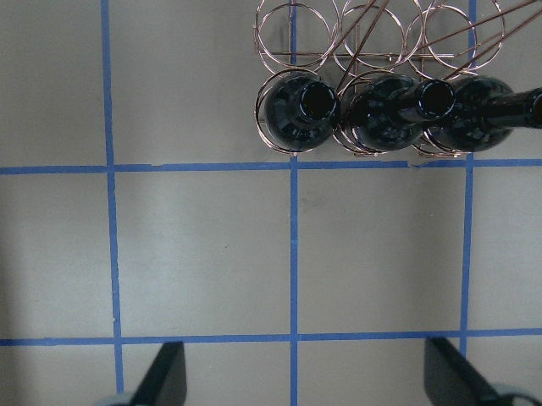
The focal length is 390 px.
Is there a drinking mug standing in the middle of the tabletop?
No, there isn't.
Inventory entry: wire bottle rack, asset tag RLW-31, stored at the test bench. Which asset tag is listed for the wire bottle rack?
The listed asset tag is RLW-31.
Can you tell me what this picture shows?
A view from above of dark bottles in a copper-coloured wire rack on a pale surface marked with a blue grid, with dark gripper tips at the bottom edge.
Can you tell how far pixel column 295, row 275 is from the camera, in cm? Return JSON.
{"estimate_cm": 53.6}
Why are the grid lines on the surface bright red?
The grid lines are actually blue, not red.
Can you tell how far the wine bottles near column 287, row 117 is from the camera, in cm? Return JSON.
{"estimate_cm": 33.6}
